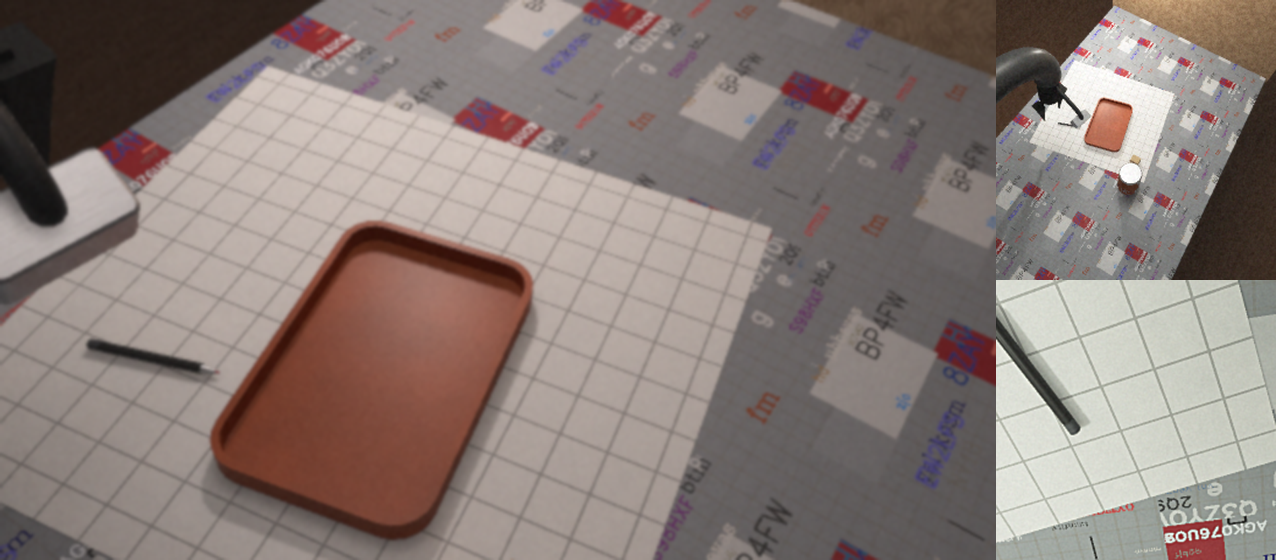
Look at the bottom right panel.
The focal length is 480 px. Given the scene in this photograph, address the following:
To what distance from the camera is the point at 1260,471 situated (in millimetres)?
288

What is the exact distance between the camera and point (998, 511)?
29.9 centimetres

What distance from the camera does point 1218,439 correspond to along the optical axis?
0.900ft

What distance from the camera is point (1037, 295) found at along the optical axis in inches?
8.96

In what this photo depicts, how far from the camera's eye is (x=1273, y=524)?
31.0 cm

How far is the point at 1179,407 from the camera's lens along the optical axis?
0.263m
